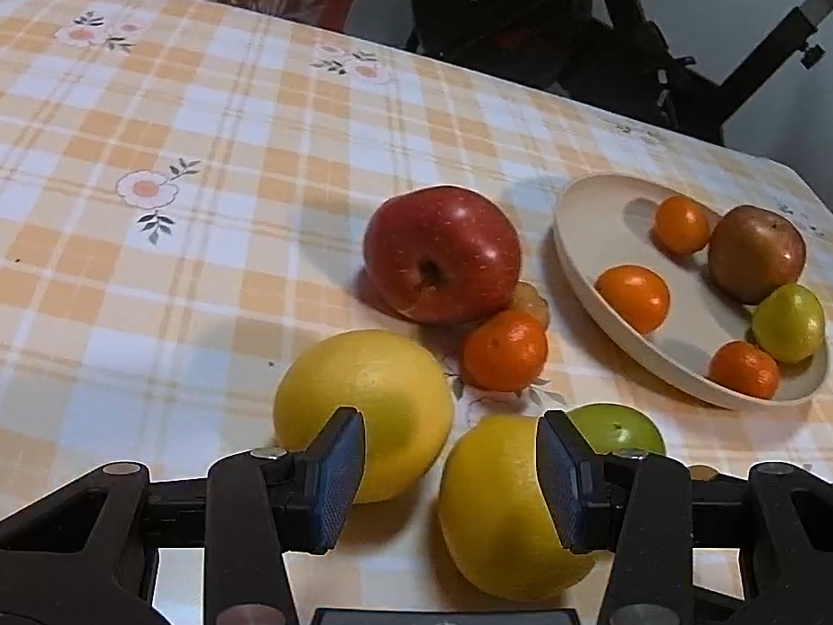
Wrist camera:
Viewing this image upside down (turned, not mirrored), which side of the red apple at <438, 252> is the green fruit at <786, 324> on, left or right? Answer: left
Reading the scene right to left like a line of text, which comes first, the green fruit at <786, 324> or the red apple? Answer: the green fruit
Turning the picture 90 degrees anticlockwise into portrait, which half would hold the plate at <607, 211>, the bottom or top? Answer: top
